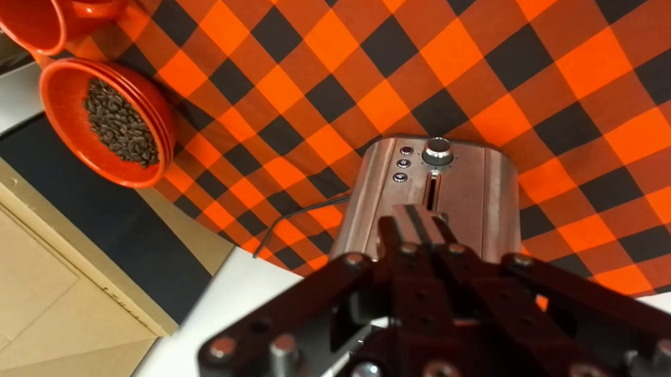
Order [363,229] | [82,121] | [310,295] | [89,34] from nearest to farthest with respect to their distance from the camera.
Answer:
1. [310,295]
2. [363,229]
3. [89,34]
4. [82,121]

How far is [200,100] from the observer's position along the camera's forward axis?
1.478 feet

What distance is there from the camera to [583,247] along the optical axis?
420 millimetres

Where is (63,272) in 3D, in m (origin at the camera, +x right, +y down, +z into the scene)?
(-0.576, 0.174, 0.812)

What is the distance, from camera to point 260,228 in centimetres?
57.3

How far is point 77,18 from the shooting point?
1.195ft

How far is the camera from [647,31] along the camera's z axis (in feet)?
0.934

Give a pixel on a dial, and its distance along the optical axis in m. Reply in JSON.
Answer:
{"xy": [437, 150], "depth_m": 0.343}

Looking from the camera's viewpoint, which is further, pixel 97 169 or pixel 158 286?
pixel 158 286

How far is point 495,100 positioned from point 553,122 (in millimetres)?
55

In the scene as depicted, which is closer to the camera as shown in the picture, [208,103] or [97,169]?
[208,103]

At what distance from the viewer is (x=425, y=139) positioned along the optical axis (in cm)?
37.5

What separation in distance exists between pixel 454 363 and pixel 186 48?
43.3 centimetres

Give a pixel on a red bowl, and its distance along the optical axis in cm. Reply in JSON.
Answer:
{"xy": [74, 120], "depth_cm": 48.6}

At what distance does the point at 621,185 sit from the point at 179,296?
0.919 m

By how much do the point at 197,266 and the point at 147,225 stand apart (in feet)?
0.566

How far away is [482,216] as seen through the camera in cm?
30.4

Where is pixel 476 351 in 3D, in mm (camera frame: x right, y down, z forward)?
(32, 37, 87)

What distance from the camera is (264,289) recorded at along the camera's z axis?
3.193 feet
